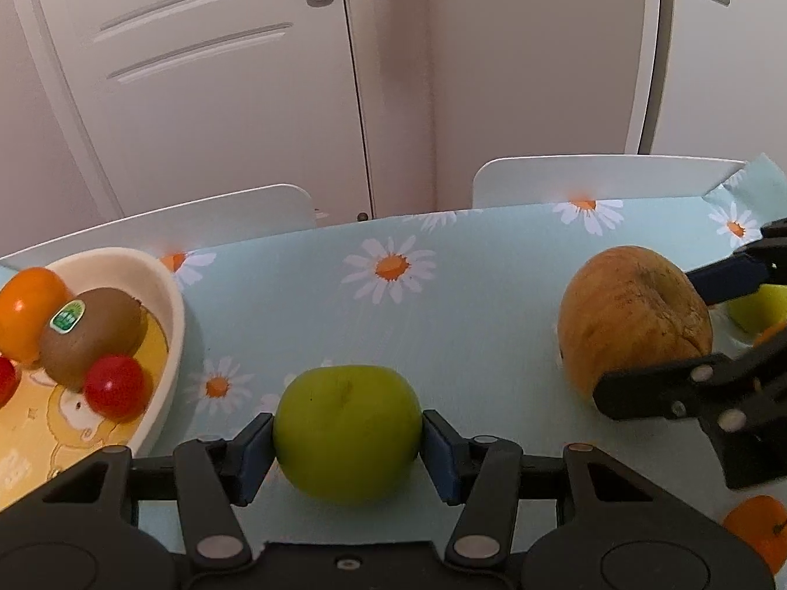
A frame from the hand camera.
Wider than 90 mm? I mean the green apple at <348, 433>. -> No
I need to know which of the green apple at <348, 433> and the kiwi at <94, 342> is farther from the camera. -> The kiwi
